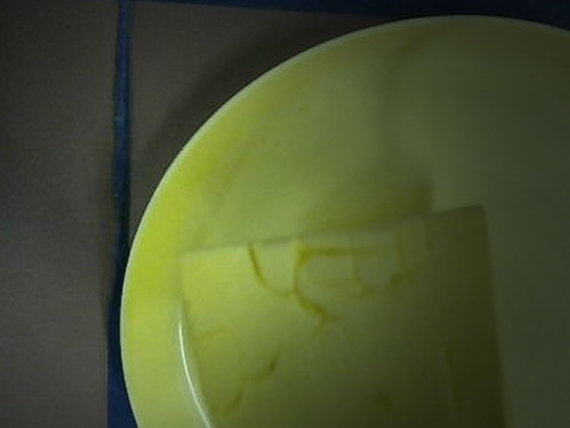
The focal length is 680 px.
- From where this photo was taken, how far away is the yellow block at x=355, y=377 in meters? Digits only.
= 0.163
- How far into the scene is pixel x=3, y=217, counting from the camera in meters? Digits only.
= 0.236
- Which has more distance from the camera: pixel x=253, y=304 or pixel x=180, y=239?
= pixel x=180, y=239
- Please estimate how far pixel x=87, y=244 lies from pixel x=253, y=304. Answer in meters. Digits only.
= 0.094
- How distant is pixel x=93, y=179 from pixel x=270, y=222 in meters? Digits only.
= 0.060
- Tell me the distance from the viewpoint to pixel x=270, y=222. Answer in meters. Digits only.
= 0.229
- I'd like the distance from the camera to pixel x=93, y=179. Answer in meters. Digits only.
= 0.230
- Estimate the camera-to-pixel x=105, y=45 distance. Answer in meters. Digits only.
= 0.217
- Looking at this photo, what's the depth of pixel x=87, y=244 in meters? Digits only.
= 0.235
